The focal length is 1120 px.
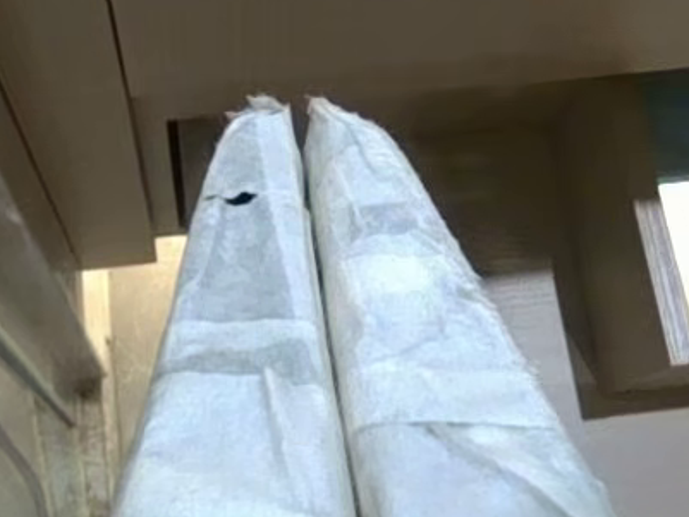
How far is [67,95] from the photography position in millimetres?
538

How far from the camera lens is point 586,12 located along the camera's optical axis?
54.7cm

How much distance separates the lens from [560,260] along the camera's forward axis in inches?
30.91

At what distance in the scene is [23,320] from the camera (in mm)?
682

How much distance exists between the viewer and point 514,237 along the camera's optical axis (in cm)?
78.7

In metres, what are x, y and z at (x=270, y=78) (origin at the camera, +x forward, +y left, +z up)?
(0.562, 0.040, 0.092)

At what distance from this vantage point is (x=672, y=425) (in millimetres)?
768

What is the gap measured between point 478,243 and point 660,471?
18.8 centimetres

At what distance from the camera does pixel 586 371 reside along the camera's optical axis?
0.77 meters

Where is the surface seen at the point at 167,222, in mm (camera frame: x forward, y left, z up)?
(747, 124, 25)

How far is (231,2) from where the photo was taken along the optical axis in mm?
477

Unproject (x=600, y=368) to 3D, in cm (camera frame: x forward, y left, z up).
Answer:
(76.8, -16.5, -7.2)

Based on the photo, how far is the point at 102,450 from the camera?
3.075ft
